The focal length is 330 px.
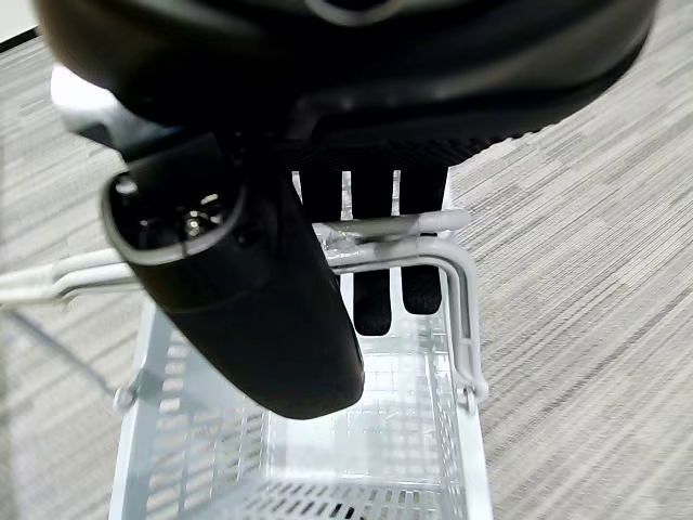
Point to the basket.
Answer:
(326, 456)

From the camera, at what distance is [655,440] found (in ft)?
1.720

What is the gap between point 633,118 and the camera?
93.0 cm

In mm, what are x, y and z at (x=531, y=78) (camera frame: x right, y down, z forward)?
(29, -30, 50)

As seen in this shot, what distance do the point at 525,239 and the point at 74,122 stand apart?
2.815 feet

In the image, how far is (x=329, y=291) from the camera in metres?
0.072

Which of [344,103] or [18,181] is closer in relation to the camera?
[344,103]

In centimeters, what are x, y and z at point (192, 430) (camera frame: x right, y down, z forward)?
(-13.0, 13.5, 27.7)

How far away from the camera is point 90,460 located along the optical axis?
0.669 m

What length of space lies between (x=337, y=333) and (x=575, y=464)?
66.0 centimetres

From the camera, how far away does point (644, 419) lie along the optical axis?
542mm

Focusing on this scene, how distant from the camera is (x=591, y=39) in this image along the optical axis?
1.88 inches

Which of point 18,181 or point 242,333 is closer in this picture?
point 242,333

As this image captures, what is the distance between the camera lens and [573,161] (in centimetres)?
87.6

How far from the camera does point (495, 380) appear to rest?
61.4cm

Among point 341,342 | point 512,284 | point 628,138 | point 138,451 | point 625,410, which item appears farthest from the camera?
point 628,138

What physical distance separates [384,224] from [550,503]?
0.641m

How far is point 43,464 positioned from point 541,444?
3.229 feet
